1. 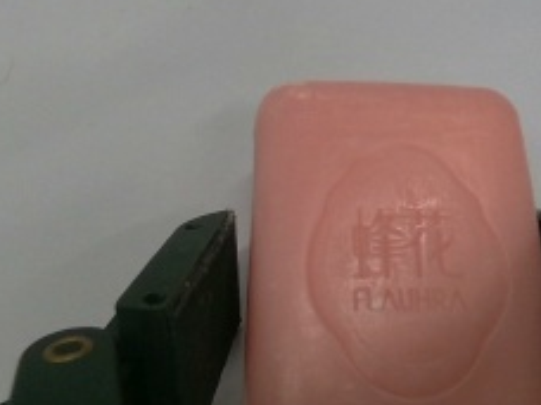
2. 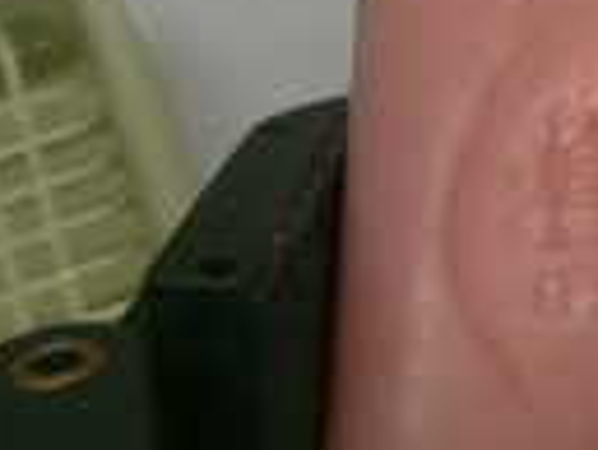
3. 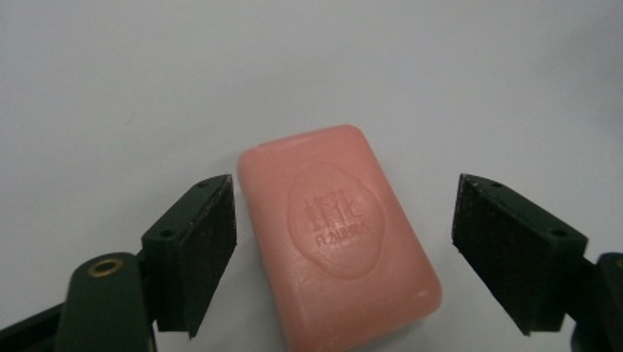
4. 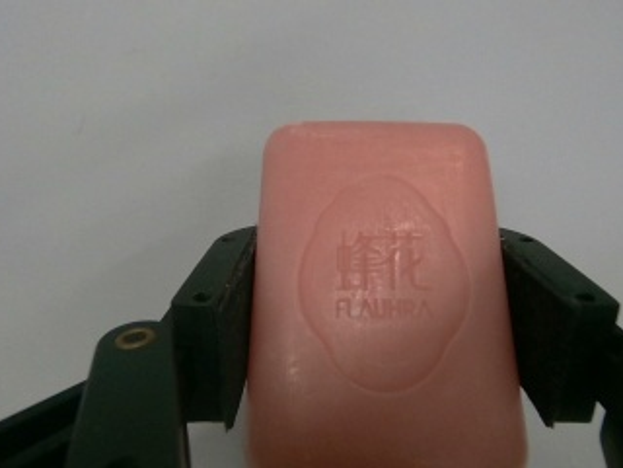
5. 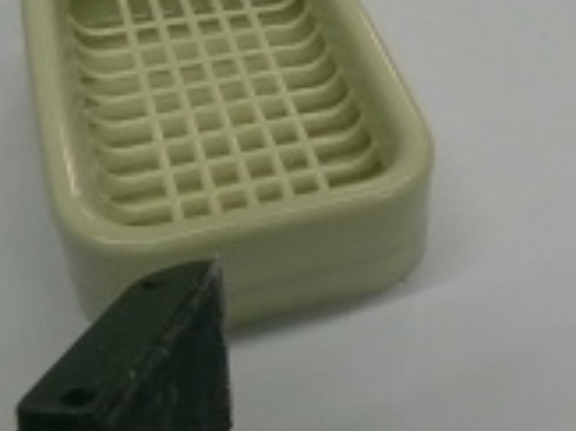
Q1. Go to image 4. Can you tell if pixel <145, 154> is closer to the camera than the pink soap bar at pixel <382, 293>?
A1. No

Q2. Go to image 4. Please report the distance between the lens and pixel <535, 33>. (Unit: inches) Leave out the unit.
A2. 6.3

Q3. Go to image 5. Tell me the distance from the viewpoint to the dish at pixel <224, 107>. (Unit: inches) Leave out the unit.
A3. 8.0

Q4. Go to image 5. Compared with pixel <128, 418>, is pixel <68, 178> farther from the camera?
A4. Yes

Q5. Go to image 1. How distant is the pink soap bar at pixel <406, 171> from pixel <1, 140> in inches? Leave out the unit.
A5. 3.9

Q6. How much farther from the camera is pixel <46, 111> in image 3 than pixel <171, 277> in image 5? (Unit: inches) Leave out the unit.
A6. 2.2

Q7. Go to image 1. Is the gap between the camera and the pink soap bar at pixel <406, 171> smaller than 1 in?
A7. No

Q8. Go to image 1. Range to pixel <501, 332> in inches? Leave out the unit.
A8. 2.9

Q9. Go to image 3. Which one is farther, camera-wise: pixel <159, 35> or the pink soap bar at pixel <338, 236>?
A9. pixel <159, 35>

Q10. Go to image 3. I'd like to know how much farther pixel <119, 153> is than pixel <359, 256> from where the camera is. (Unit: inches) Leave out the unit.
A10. 1.7

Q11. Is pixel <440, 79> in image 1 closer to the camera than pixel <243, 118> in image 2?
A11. Yes

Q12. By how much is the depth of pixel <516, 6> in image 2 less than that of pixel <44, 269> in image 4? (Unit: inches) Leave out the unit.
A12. 1.6

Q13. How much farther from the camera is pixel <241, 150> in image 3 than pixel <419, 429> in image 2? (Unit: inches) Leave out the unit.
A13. 2.9

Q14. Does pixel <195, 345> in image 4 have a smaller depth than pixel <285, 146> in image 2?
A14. Yes

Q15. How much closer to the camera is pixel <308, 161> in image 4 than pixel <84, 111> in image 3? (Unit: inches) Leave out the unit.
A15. 2.6

